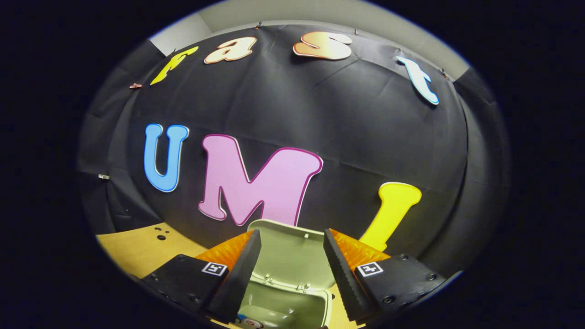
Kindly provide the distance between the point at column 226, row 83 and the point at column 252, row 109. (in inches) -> 6.7 inches.
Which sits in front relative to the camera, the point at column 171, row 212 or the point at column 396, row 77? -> The point at column 396, row 77.
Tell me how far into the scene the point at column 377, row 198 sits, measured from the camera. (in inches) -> 12.3 inches.
